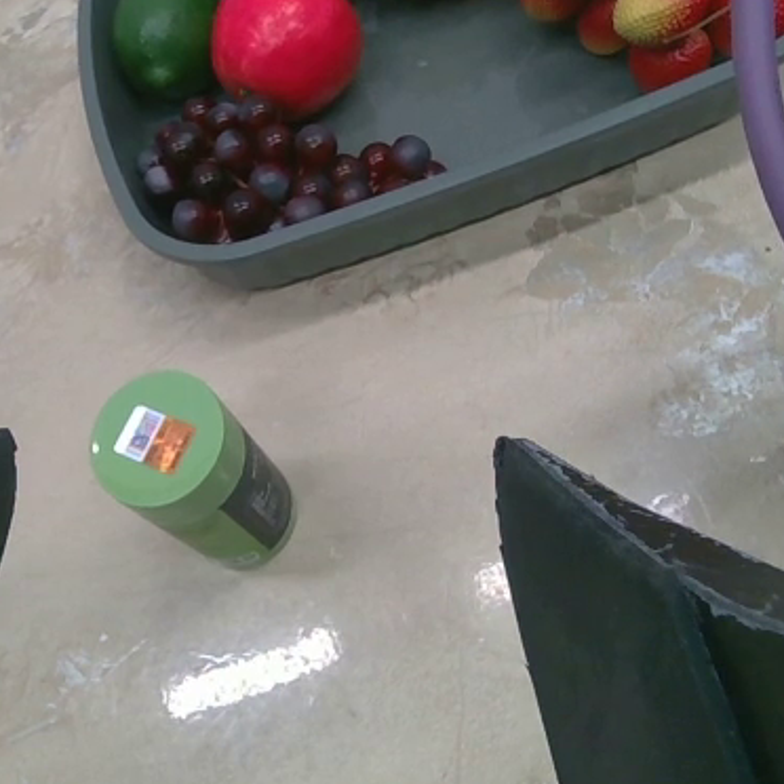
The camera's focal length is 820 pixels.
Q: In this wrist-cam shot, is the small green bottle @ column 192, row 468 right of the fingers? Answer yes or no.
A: No
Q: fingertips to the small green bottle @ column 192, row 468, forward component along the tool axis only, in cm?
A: About 6.3 centimeters along the axis.
